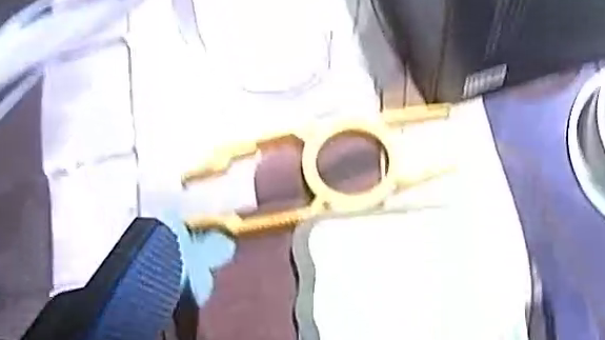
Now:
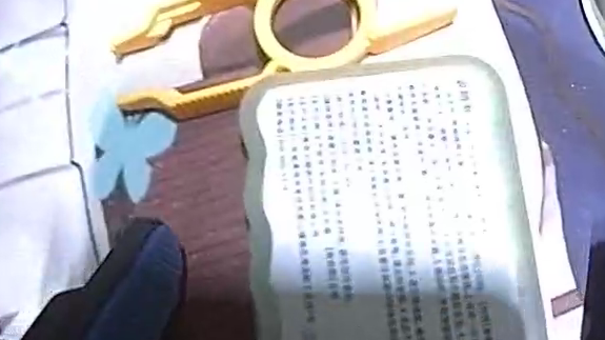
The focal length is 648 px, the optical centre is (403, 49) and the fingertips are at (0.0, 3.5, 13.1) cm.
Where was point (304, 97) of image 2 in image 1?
[346, 230]
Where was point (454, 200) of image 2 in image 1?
[462, 312]
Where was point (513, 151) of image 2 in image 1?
[509, 276]
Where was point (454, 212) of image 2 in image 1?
[462, 321]
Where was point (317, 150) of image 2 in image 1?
[356, 272]
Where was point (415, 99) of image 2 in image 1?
[434, 232]
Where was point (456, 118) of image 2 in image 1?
[465, 247]
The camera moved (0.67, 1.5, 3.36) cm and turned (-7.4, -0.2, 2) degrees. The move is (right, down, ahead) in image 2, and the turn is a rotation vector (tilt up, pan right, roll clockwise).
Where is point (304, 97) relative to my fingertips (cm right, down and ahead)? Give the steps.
Match in image 1: (346, 230)
Lens distortion: small
With the camera's turn undone = (346, 230) rotated by (7.4, 0.2, -2) degrees = (355, 144)
Disparity in x = 355 - 304 = 51 px
Pixels from centre = 355 - 403 = -48 px
Depth = (focal length * move right - pixels from centre * move ahead) / disparity = (648 * 0.67 - (-48) * 3.36) / 51 = (434.16 - (-161.28)) / 51 = 595.44 / 51 = 11.7 cm
Right of the camera = (x - centre x) * depth / focal length = (304 - 403) * 11.7 / 648 = -1.8 cm
Down from the camera = (y - centre y) * depth / focal length = (97 - 49) * 11.7 / 648 = 0.9 cm
From the fingertips = (right, down, depth) - fingertips = (-1.8, 0.9, 11.7) - (0.0, 3.5, 13.1) = (-1.8, -2.6, -1.4) cm
Between the fingers? no
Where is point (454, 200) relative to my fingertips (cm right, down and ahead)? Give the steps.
Match in image 1: (462, 312)
Lens distortion: too large to triangulate
Estimated depth: about 11.2 cm
Right of the camera = (x - centre x) * depth / focal length = (454 - 403) * 11.2 / 648 = 0.9 cm
Down from the camera = (y - centre y) * depth / focal length = (200 - 49) * 11.2 / 648 = 2.6 cm
From the fingertips = (right, down, depth) - fingertips = (0.9, 2.6, 11.2) - (0.0, 3.5, 13.1) = (0.9, -0.9, -1.9) cm
Between the fingers? maybe
